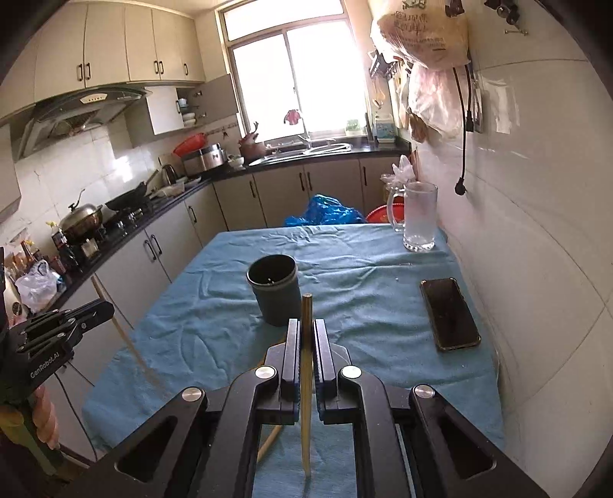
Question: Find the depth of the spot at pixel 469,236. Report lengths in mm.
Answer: 591 mm.

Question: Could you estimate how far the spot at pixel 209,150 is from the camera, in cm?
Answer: 154 cm.

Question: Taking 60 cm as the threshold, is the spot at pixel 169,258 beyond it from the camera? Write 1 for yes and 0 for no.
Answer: 1

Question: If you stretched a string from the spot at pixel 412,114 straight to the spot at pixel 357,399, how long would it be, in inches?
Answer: 44 in.

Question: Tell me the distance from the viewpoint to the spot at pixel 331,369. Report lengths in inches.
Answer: 3 in.

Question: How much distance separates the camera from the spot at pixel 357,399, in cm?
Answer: 7 cm.

